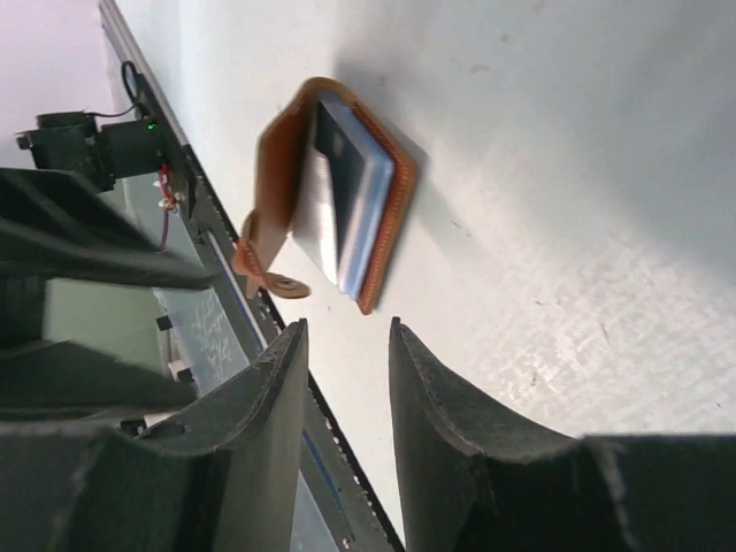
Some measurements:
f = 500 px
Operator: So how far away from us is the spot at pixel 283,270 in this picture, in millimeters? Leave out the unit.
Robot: 392
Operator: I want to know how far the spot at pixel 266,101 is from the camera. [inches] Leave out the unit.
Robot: 13
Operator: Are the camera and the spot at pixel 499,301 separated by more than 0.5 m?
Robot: no
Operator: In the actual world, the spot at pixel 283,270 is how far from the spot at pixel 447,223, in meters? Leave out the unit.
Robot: 0.21
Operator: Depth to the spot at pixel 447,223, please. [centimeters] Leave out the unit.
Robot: 21
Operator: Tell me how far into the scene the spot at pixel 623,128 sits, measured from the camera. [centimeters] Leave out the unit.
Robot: 14
